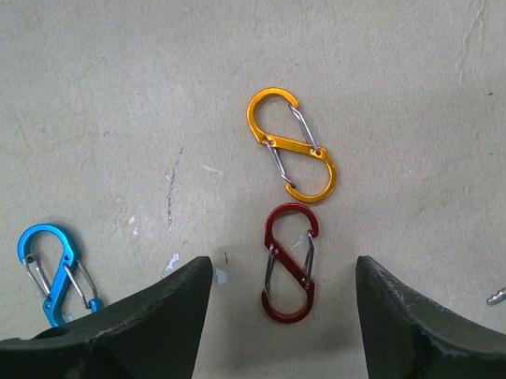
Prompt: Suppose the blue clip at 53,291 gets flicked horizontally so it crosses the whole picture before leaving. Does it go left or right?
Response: right

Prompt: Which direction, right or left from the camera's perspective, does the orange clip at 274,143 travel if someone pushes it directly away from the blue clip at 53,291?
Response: right

